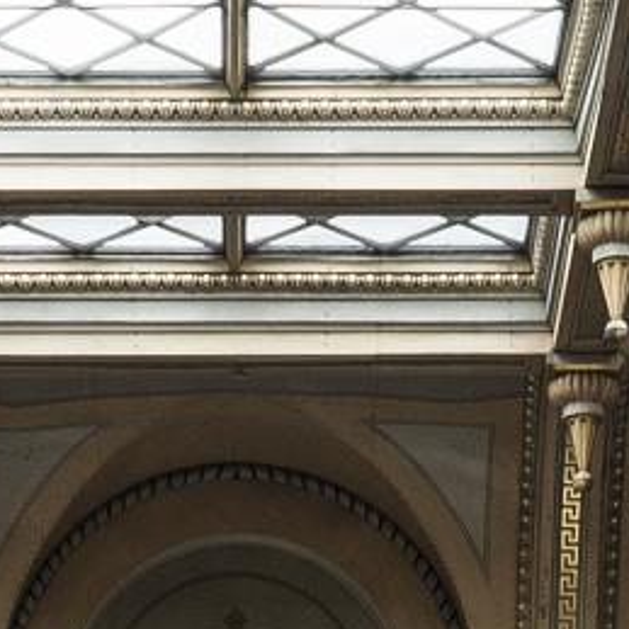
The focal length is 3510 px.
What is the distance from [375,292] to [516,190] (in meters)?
2.36

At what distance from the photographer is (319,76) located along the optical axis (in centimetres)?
1658

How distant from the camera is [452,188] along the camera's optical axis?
53.5 ft

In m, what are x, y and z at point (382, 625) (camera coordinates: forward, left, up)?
(20.08, -0.39, -1.78)

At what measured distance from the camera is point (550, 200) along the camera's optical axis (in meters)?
16.4

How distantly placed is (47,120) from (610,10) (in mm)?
2880

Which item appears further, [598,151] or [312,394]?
[312,394]

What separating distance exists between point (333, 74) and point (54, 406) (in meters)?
3.57

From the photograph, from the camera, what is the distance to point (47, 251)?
18610 mm

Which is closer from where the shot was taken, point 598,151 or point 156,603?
point 598,151

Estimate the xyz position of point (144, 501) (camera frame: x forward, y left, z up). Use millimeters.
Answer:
(20081, 974, -1071)

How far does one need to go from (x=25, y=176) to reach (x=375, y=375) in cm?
346

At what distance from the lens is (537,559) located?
19.6 metres

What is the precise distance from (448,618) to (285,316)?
8.33 feet

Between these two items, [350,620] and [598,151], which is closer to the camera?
[598,151]

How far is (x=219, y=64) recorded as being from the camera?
16491 millimetres

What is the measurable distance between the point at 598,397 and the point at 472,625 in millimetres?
2068

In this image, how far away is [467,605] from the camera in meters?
19.7

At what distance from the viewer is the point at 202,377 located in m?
19.2

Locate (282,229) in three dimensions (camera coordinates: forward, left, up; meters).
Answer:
(18.36, 0.17, 0.44)

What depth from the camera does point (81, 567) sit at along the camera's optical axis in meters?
20.1
